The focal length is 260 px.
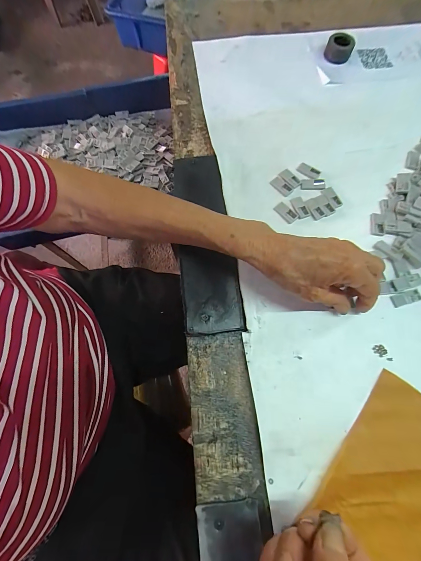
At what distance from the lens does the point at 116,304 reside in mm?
329

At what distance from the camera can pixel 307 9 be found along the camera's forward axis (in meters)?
0.459

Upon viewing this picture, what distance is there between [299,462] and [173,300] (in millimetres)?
219

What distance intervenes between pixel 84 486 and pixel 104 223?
291 mm

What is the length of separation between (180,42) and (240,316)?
48.0cm

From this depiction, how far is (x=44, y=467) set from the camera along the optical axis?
8.33 inches

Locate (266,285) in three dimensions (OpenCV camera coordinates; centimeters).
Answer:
(6.0, 0.6, 27.7)

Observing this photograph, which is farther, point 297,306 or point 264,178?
point 264,178

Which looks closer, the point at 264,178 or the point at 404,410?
the point at 404,410

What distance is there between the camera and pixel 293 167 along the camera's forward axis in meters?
0.324

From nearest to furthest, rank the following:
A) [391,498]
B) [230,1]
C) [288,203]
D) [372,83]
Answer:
[391,498] → [288,203] → [372,83] → [230,1]

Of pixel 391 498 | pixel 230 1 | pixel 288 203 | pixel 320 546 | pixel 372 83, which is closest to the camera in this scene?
pixel 320 546

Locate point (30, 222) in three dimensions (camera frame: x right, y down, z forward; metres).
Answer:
(-0.160, -0.052, 0.228)

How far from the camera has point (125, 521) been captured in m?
0.279

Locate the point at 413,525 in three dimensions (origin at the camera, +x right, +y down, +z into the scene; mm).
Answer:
(170, 204, 215)

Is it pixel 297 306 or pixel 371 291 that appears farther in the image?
pixel 297 306

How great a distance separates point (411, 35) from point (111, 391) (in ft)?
2.192

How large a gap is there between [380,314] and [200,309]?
0.615ft

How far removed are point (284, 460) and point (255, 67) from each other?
587mm

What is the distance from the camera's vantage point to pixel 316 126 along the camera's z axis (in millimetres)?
358

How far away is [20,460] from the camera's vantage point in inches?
7.83

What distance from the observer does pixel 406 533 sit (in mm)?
214

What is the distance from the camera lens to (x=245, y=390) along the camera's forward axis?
0.246 m
